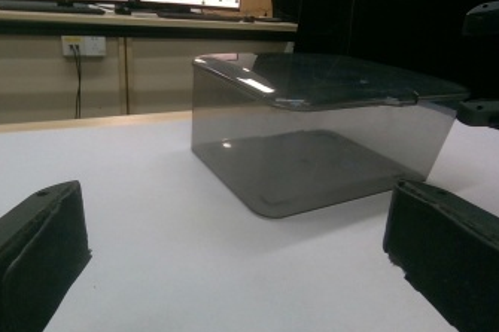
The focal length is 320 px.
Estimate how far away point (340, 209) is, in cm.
29.1
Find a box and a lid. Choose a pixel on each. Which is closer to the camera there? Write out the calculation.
Box: pixel (319, 127), depth ≈ 23.9 cm
Lid: pixel (301, 81), depth ≈ 26.6 cm
Compare the depths: 23.9 < 26.6
Answer: box
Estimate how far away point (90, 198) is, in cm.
28.1
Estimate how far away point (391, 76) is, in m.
0.309
